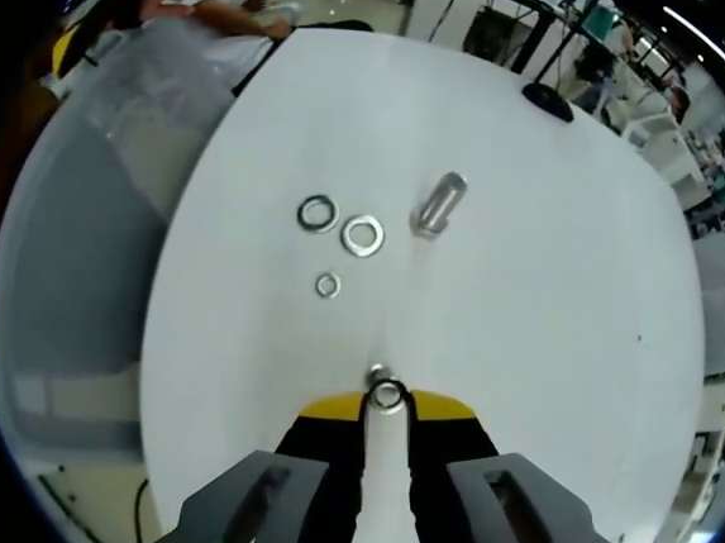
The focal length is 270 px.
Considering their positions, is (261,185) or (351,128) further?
(351,128)

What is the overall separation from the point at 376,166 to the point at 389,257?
0.302 ft

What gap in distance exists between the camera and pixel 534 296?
21.5 cm

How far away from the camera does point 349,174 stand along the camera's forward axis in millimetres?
235

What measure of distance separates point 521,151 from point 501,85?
0.536ft

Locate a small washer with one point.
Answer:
(387,396)

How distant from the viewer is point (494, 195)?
0.24 m

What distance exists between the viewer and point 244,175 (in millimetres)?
228

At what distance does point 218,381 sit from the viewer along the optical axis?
0.576 ft

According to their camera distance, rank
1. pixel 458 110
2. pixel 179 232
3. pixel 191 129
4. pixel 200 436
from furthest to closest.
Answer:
pixel 458 110
pixel 191 129
pixel 179 232
pixel 200 436

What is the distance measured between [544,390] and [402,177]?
244 millimetres

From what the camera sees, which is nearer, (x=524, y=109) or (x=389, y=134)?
(x=389, y=134)

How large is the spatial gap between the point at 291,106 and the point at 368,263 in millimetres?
208

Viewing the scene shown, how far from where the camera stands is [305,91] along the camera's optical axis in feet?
0.88

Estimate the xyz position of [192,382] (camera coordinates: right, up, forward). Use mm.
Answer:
(-139, -89, 173)

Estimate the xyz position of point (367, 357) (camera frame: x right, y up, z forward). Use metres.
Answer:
(0.003, -0.063, 0.191)

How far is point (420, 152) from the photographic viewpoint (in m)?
0.25

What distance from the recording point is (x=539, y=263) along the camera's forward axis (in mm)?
226
